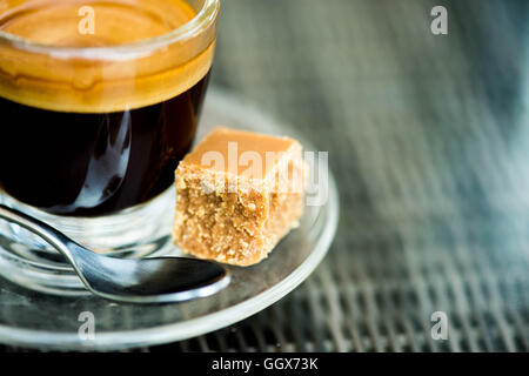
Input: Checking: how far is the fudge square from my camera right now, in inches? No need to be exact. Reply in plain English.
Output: About 9in.
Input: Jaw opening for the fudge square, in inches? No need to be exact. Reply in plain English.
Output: About 1in.
